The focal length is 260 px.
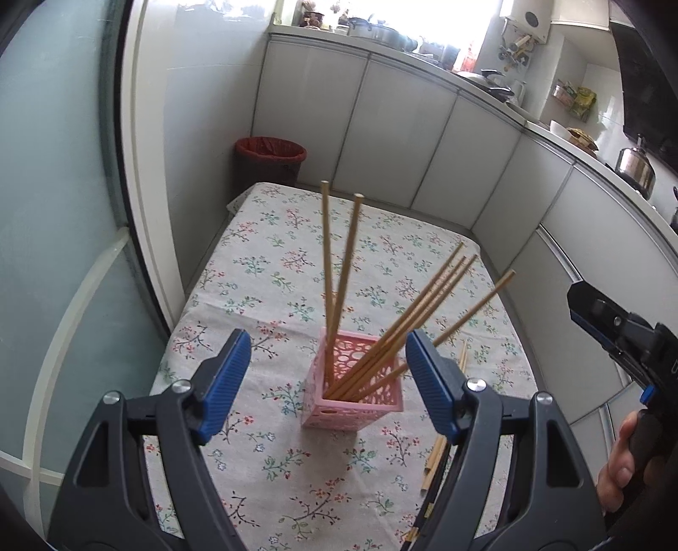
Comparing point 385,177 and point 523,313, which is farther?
point 385,177

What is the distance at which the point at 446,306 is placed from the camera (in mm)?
441

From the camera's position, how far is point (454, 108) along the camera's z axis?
0.853 m

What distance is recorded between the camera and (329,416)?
21.3 centimetres

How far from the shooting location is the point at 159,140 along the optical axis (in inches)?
8.44

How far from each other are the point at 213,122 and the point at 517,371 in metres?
0.911

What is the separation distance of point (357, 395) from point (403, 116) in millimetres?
1041

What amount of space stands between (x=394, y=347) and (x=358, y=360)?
38mm

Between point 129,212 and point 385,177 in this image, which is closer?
point 129,212

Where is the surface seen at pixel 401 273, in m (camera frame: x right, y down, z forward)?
(0.137, 0.011, 0.474)

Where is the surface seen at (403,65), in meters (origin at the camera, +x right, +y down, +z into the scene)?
(0.295, -0.783, 0.756)

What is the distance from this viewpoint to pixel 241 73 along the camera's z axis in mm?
628

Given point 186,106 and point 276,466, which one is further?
point 186,106

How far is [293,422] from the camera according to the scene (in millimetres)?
246

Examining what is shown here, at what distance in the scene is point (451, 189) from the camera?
1124 mm

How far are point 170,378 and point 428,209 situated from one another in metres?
1.261

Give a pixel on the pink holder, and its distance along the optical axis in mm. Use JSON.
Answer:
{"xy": [354, 392], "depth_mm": 234}

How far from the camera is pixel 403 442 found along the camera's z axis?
0.250 m
